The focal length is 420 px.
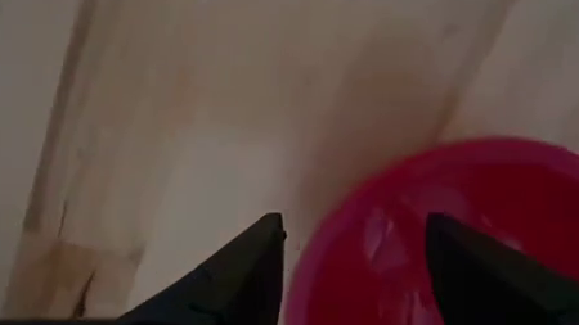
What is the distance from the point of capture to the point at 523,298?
0.061 metres

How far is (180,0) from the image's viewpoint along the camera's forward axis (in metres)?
0.147

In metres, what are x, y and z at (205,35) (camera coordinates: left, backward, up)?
(0.030, -0.151, 0.046)

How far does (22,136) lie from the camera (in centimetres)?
15.9

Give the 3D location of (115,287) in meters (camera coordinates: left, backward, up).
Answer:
(0.073, -0.183, -0.053)

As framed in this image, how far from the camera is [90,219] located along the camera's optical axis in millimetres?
171

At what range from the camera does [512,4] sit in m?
0.155

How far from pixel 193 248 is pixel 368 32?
11.3cm

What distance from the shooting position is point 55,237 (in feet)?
0.568

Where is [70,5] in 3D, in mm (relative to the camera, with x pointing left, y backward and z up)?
(73, -145, 53)

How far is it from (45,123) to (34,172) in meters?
0.020

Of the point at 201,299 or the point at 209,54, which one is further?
the point at 209,54

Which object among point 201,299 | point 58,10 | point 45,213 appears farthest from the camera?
point 45,213

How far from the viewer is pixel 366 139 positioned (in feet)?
0.554

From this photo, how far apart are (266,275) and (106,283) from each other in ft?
0.418

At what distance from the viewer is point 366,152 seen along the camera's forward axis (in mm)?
171

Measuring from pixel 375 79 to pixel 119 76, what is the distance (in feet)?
0.310

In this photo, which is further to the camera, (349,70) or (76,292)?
(76,292)

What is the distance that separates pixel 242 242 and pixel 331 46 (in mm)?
96

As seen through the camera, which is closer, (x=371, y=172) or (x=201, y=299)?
(x=201, y=299)

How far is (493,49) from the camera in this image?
0.160 m

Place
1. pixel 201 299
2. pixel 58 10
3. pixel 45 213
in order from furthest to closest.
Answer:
1. pixel 45 213
2. pixel 58 10
3. pixel 201 299
